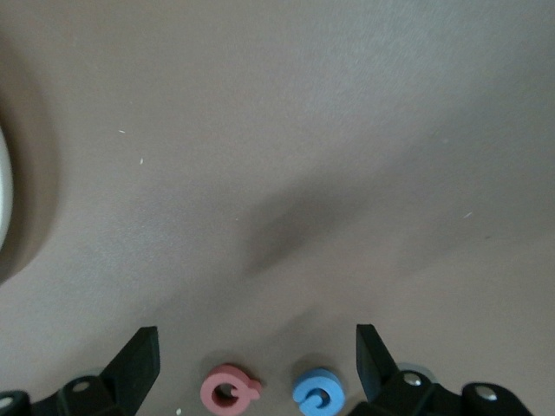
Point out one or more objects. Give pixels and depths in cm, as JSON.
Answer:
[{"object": "red letter", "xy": [230, 391], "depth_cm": 22.5}, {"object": "blue letter", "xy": [318, 393], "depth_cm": 21.6}]

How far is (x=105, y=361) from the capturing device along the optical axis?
0.224 meters

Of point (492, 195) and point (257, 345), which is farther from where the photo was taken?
point (257, 345)

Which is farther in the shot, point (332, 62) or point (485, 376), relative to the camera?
point (485, 376)

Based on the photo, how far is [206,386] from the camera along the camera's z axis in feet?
0.713

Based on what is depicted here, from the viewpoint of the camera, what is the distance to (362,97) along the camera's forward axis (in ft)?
0.610

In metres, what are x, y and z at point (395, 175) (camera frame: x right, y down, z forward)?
(0.067, -0.020, 0.193)

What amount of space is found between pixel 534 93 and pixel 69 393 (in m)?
0.248

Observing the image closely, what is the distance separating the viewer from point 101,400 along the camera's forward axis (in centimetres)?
9.6

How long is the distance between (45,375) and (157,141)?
18.1cm

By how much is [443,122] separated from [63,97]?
0.715 ft

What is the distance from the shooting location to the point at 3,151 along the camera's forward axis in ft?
0.600

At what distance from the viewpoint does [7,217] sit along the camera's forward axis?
19.1 cm

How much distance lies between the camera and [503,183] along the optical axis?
0.626 feet

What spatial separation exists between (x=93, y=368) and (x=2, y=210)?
0.391 ft

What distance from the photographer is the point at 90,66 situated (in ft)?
0.622

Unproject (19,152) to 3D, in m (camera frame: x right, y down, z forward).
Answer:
(-0.157, -0.035, 0.200)
